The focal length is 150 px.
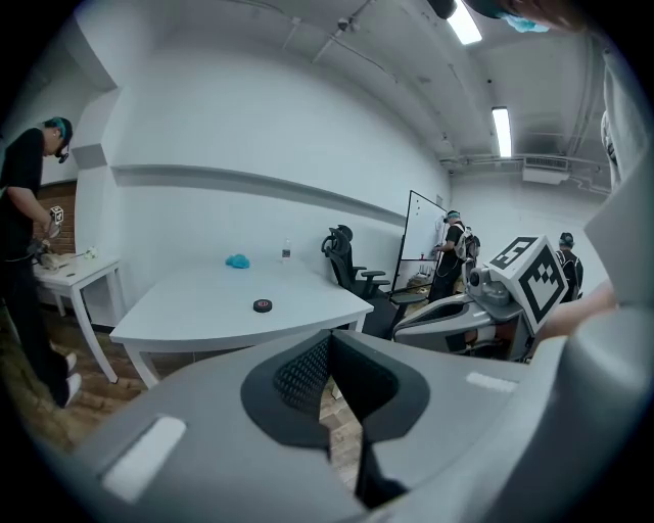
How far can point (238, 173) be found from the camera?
109.2cm

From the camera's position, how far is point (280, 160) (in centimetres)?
119.7

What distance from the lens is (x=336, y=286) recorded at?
905mm

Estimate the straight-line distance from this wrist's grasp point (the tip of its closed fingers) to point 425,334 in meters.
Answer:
0.093

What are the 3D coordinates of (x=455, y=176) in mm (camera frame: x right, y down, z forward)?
(3289, -2148, 3060)

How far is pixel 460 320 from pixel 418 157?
124.94 inches

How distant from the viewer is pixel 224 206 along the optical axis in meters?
1.152

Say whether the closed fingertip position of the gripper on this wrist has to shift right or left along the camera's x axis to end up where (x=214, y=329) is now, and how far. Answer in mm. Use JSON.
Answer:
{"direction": "left", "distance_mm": 357}

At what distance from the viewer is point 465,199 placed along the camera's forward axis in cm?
294.2

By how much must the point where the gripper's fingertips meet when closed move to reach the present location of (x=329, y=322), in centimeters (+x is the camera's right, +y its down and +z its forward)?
(-0.4, 19.8, 47.1)

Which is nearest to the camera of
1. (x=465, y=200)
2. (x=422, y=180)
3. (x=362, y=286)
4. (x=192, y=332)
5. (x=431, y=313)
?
(x=431, y=313)

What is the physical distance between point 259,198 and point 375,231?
153.9 centimetres

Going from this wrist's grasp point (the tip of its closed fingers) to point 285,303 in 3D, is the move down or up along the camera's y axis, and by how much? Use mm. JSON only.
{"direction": "down", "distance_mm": 140}

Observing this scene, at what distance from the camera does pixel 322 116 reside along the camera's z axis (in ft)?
4.200

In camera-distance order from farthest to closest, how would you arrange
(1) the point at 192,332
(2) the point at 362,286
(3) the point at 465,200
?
(3) the point at 465,200
(2) the point at 362,286
(1) the point at 192,332

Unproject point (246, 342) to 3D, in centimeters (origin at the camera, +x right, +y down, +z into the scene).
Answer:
(-25.2, 26.1, 41.0)

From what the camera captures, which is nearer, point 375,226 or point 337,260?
point 337,260

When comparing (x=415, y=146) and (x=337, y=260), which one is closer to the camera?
(x=337, y=260)

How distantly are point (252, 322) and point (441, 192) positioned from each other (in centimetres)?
414.3

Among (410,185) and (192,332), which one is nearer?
(192,332)

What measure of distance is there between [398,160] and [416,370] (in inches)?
103.39

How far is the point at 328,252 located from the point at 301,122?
52.54 inches

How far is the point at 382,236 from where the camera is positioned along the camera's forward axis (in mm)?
2202

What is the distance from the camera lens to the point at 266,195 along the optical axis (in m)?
1.319

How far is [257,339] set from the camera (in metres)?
0.427

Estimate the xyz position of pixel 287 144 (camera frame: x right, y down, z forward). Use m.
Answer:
(-0.371, -1.038, 1.191)

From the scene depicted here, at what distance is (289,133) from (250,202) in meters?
0.744
